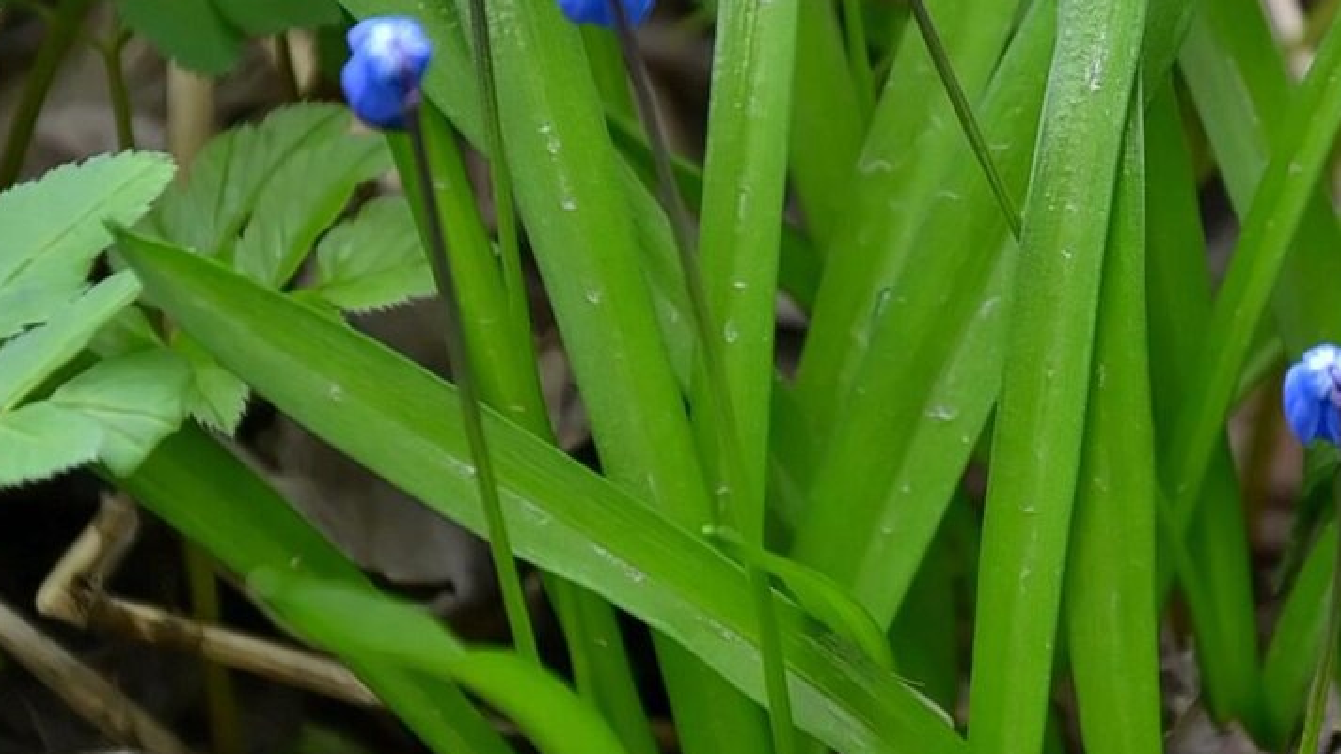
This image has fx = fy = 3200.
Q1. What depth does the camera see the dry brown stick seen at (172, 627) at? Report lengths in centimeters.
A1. 42.6 cm

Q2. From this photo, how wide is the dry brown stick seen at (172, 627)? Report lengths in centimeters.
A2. 0.5 cm

